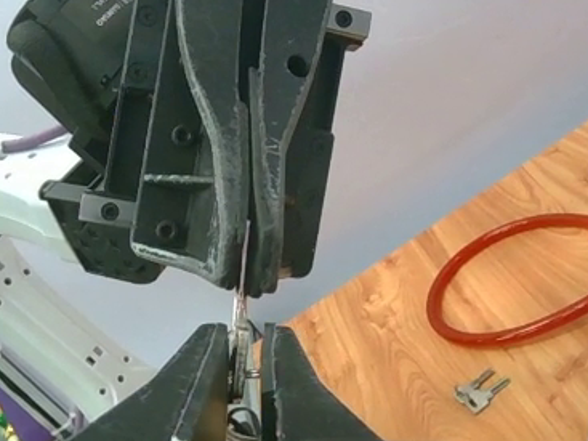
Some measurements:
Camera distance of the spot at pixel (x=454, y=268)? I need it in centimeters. 73.6
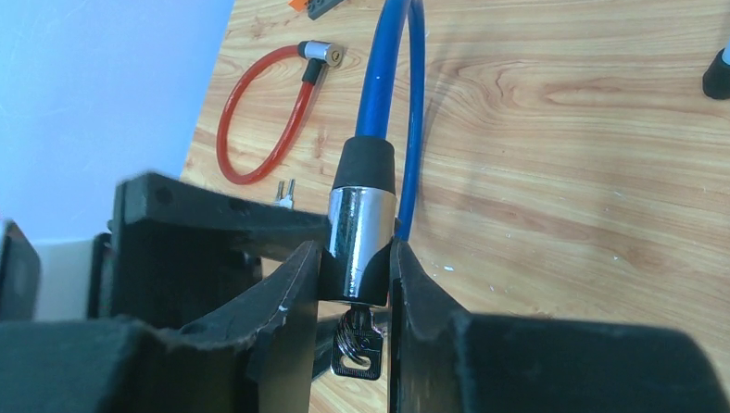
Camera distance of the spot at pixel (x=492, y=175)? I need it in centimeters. 30.6
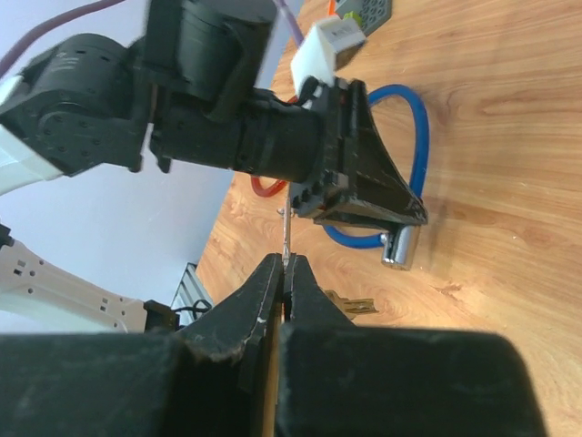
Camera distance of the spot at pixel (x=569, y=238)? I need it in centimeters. 24.4
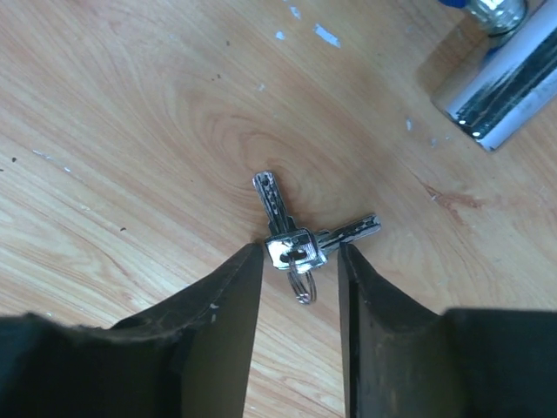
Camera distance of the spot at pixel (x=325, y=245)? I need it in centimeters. 14.3
